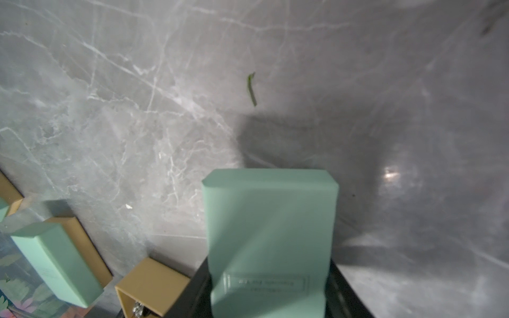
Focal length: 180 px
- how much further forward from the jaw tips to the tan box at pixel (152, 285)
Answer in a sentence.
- The fingertips would draw level with the tan box at pixel (152, 285) after a forward move of 1.7 cm.
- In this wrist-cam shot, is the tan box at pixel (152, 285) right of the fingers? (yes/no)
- No.
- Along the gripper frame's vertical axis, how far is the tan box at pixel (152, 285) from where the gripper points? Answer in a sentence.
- The gripper's vertical error to the tan box at pixel (152, 285), expressed in its own frame, is 5.5 cm down.
